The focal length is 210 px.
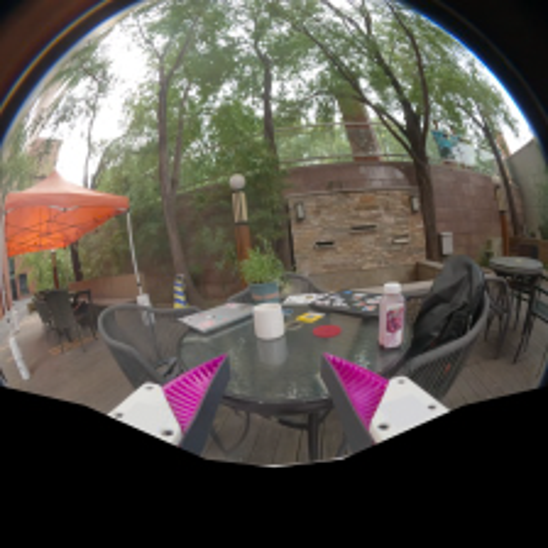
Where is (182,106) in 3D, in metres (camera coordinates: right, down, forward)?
(-1.811, -3.238, 2.861)

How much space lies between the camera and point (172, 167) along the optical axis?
3196mm

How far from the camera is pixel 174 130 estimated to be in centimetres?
299.8

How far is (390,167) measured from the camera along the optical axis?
2.97 metres

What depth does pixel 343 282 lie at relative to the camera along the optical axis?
3.43 m

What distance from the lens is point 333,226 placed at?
10.881 feet

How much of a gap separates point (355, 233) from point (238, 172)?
2.15m

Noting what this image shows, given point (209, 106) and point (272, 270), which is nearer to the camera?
point (272, 270)

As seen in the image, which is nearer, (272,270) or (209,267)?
(272,270)

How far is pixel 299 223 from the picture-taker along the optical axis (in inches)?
134.05

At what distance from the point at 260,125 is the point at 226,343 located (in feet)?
11.78

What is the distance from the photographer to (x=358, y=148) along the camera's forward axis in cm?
301.5

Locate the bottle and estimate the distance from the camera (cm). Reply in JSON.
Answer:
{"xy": [392, 316], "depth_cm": 46.4}

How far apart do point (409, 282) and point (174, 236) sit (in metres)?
4.18

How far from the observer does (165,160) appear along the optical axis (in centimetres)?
307.2

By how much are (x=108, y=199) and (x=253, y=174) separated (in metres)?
2.57

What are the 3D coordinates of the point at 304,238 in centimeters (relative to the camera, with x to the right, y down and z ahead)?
(47.8, -55.6, 343.2)

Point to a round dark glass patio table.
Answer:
(289, 355)

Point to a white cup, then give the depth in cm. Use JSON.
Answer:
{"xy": [270, 319], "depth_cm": 62.9}

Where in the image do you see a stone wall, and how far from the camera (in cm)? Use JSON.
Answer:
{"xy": [355, 226], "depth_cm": 325.4}

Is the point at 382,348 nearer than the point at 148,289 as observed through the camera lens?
Yes
